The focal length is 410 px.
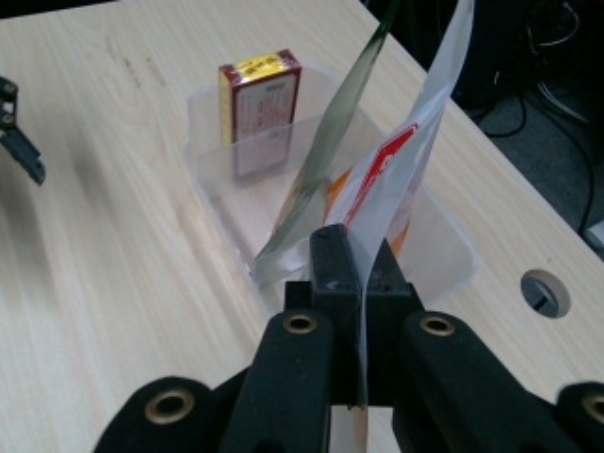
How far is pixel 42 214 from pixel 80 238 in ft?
0.143

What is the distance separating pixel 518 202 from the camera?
17.28 inches

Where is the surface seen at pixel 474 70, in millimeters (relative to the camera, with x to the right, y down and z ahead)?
(593, -535, 1401)

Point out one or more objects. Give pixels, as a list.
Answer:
- green pouch (338, 133)

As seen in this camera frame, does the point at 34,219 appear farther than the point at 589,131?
No

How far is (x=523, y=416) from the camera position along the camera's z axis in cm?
5.0

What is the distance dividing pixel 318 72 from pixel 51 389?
328mm

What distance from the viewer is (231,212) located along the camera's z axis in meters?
0.383

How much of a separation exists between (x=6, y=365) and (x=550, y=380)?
43.0 cm

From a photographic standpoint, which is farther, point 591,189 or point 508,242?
point 591,189

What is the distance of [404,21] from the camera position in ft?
4.632

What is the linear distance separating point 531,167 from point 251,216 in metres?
1.340

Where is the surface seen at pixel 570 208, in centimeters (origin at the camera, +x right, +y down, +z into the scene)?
(88.5, -5.9, 133.8)

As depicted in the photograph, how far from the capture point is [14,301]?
31.8 cm

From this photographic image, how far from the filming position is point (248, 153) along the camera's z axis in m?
0.364

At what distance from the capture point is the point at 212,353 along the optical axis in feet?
1.043

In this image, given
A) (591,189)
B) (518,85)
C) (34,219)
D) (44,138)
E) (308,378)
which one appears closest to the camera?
(308,378)

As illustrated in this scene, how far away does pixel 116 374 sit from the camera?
301 millimetres
